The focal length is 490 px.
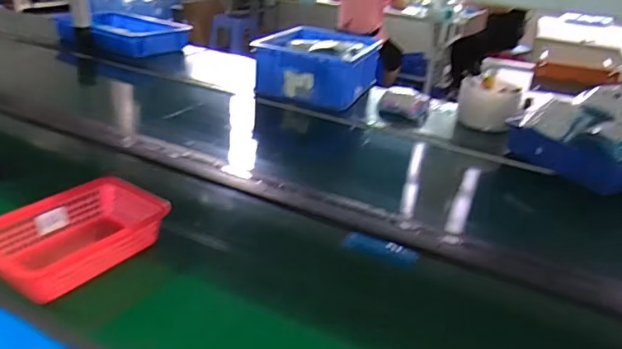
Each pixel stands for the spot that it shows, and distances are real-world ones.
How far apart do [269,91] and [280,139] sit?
0.152 meters

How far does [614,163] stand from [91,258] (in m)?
1.061

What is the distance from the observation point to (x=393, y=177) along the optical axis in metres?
1.525

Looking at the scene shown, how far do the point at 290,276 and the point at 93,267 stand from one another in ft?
0.883

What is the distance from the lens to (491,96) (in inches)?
55.43

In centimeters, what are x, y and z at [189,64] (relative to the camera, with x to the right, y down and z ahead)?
(-47.9, -43.2, 193.7)

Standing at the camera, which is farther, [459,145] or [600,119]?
[459,145]

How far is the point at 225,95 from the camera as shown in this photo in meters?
1.474

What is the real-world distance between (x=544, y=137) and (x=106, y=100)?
1.464m

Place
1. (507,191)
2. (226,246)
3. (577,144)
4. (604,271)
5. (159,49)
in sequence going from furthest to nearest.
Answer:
(159,49) > (507,191) > (604,271) > (577,144) > (226,246)

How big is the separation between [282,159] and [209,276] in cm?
90.7

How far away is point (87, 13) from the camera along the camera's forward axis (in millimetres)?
1727

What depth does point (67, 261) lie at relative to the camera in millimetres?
622

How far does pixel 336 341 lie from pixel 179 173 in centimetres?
53.4

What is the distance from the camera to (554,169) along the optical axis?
47.09 inches

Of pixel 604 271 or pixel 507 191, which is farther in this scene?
pixel 507 191

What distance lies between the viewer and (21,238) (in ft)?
2.256

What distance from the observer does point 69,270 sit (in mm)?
625

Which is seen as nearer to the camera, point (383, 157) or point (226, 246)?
point (226, 246)

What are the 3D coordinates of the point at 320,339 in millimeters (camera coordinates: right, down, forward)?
(11, 199, 595)

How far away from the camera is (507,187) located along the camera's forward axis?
1415 mm

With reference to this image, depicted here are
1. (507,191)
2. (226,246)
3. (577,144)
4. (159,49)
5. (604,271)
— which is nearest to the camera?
(226,246)

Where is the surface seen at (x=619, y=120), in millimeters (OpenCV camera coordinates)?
(715, -124, 1163)
